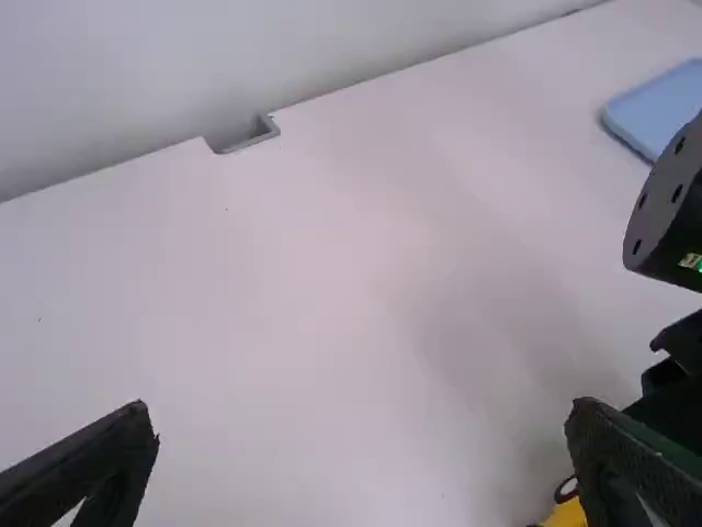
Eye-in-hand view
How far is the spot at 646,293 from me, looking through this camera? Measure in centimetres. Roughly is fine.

36 centimetres

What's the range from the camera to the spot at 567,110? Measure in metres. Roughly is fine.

0.49 metres

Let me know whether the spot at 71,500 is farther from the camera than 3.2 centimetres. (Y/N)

Y

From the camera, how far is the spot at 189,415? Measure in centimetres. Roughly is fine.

26 centimetres

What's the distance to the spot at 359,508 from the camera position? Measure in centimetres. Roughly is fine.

25 centimetres

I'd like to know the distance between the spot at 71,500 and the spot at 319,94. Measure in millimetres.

454 millimetres

